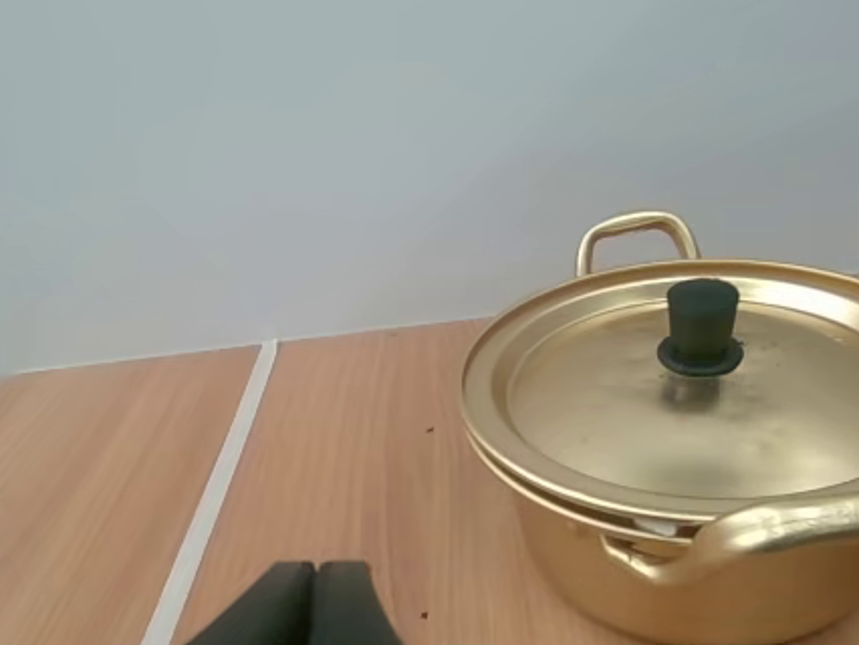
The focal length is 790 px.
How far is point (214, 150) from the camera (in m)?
0.44
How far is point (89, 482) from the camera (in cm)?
40.9
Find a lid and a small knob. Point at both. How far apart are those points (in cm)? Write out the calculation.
Lid: pixel (811, 402), depth ≈ 24.6 cm
Small knob: pixel (702, 321), depth ≈ 25.5 cm
Offset across the image ≈ 4.1 cm
Depth offset = 25.5 - 24.6 = 0.9 cm
Straight-line distance = sqrt(offset across the image^2 + depth offset^2) = sqrt(4.1^2 + 0.9^2) = 4.2 cm
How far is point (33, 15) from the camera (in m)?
0.41
